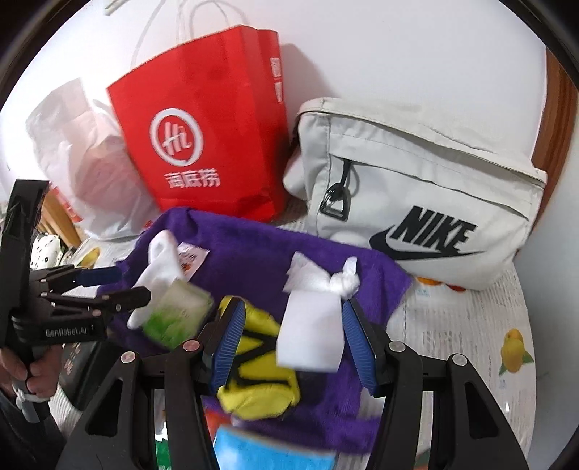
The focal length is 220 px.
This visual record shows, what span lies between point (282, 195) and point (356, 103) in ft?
0.556

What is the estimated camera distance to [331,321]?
17.6cm

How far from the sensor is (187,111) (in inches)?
7.91

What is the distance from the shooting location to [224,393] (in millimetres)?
129

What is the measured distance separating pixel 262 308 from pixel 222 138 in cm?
19.9

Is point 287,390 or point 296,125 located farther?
point 296,125

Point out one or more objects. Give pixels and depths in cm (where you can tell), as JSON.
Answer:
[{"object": "knotted white cloth", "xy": [325, 274], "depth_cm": 23.9}, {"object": "white foam block", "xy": [311, 333], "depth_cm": 16.1}, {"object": "blue packet", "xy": [271, 452]}, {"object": "yellow pouch", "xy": [260, 372], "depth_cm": 15.6}, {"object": "grey Nike bag", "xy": [416, 202], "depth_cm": 19.0}]

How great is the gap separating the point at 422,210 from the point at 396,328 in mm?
126

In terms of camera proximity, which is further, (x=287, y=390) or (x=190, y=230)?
(x=190, y=230)

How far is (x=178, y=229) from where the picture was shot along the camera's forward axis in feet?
1.032

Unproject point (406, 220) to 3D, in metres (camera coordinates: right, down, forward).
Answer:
(0.111, -0.026, 0.200)

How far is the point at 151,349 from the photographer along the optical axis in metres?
0.182

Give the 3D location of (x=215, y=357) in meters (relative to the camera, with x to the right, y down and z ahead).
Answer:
(-0.029, 0.040, 0.070)

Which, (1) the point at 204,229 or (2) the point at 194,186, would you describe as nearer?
(2) the point at 194,186

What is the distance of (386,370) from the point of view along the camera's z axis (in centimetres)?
6.8

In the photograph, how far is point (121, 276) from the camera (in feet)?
0.653

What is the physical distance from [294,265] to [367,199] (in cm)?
11.5

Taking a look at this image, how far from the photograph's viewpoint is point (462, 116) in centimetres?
23.0
